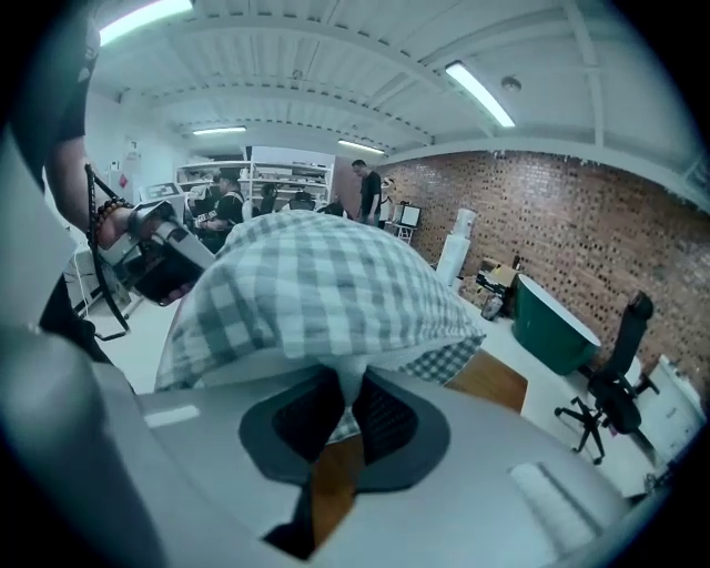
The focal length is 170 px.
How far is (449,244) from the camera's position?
241.9 cm

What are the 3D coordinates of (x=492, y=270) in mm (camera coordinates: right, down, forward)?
(1833, -131, 1891)

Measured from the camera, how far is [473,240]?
2.41 m

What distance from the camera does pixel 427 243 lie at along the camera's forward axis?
3.30 m

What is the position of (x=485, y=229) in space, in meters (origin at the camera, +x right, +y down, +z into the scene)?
(2.047, -0.796, 2.203)

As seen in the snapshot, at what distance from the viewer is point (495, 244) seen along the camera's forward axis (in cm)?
208.3

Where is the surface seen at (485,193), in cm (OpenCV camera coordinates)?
(207.9, -137.2, 211.8)

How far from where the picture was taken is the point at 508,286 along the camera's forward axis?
65.64 inches

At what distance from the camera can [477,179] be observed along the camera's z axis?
2.19 m

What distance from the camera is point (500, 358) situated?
3.921 ft

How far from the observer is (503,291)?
172.5 cm

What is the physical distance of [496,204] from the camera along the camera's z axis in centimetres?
199.0
